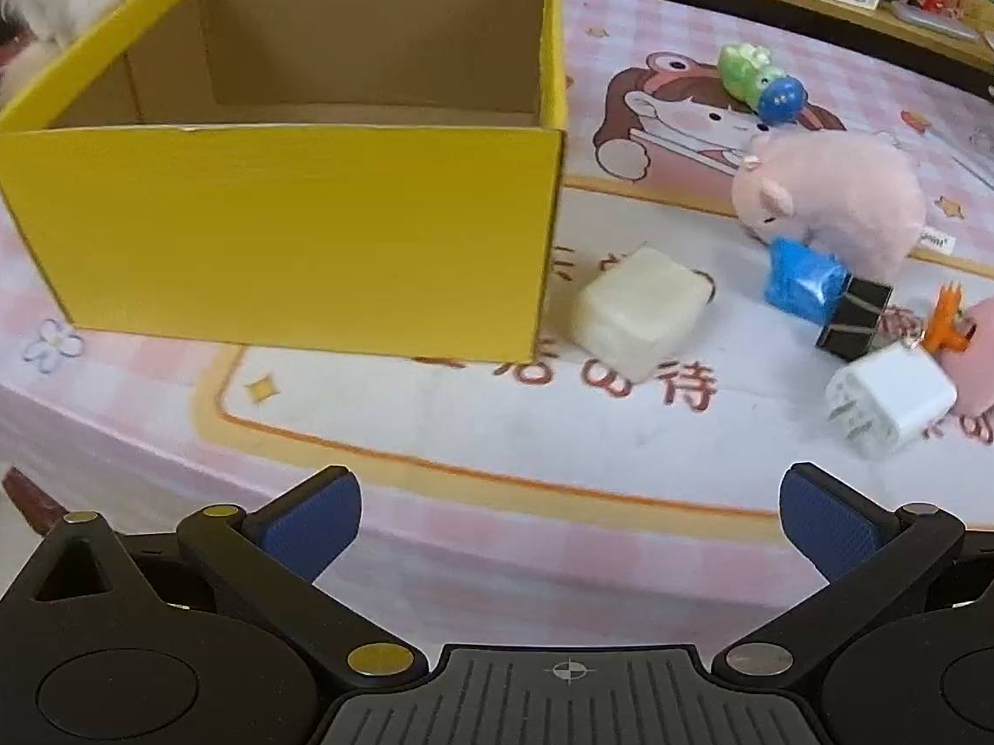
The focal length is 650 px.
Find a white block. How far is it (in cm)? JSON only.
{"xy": [635, 316], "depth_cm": 27.5}
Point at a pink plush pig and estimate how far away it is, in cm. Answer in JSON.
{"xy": [832, 191], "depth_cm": 31.5}
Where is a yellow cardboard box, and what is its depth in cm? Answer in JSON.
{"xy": [313, 152], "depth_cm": 20.3}
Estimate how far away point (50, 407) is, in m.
0.23
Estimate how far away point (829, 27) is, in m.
0.64
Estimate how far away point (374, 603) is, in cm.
25.6
